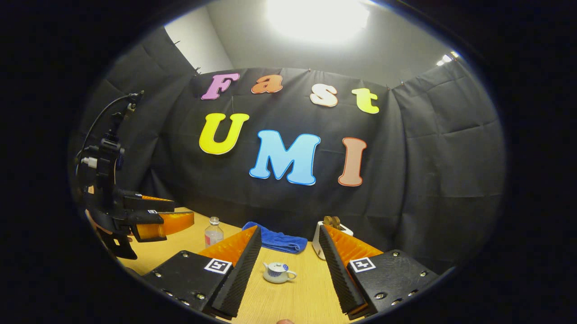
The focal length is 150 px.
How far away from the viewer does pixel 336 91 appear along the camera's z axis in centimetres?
87.3

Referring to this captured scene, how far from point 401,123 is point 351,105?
1.388ft

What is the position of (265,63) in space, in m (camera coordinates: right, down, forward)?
(-0.243, -1.217, 1.099)

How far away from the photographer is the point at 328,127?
81.1cm

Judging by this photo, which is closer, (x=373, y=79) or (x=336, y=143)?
(x=336, y=143)

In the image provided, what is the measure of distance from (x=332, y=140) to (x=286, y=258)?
2.409 feet

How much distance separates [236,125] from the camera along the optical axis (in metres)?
0.787

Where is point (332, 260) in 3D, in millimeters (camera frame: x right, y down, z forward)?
(33, 82, 82)

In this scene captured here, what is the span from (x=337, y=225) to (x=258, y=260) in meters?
0.380

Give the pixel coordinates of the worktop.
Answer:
(306, 297)

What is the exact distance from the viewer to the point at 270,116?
827 millimetres

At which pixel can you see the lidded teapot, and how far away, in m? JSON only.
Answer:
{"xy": [277, 272], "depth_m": 0.297}

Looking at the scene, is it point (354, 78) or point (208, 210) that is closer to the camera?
point (208, 210)

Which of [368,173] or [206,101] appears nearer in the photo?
[368,173]

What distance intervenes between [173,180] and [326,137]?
104.7cm

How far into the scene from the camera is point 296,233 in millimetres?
719

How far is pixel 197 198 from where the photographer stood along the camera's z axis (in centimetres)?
73.6

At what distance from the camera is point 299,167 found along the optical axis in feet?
2.500

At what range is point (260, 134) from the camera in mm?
799
